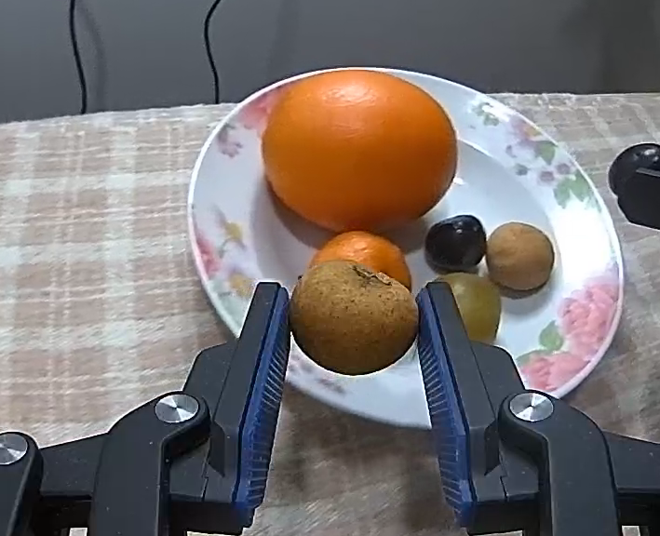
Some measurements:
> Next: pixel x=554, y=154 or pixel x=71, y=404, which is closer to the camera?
Pixel x=71, y=404
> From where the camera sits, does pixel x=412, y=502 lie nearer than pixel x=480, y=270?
Yes
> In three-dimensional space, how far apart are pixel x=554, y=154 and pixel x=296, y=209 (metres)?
0.129 m
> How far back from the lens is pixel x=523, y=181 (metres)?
0.256 m
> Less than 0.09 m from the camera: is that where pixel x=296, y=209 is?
No
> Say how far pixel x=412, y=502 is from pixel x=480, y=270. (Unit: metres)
0.102 m
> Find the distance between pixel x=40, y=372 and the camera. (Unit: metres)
0.186 m
